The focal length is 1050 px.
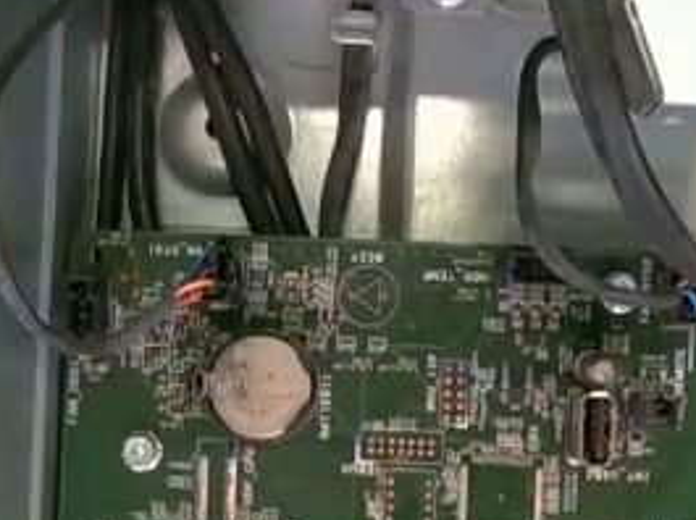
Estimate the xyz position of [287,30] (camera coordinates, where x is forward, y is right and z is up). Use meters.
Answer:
(0.235, -0.013, 0.050)

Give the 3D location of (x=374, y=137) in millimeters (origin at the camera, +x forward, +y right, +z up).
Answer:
(229, 6, 26)

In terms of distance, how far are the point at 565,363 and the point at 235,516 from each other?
0.073m

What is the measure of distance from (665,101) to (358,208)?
105 mm

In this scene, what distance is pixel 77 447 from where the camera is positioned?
0.211 m

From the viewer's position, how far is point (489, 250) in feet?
0.690

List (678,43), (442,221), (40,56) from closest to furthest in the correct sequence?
(678,43), (40,56), (442,221)

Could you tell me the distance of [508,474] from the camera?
8.07 inches

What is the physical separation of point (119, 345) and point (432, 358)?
0.060 meters

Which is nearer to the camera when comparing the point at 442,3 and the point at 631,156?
the point at 631,156

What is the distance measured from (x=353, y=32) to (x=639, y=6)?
104 millimetres

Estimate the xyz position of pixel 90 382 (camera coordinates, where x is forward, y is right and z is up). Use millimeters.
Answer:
(212, -51, -25)

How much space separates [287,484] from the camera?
20.8 cm

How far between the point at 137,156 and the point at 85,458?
65mm

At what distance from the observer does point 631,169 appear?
147 millimetres

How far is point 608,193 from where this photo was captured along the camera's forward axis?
22.2 cm

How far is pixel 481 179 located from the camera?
0.225 m

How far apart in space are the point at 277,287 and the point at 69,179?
4.7 centimetres

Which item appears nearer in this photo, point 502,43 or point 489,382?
point 489,382

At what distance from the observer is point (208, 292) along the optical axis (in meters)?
0.195

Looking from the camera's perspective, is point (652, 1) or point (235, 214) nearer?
point (652, 1)

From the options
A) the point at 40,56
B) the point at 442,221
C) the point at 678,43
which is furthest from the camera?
the point at 442,221

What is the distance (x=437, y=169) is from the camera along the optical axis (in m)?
0.227
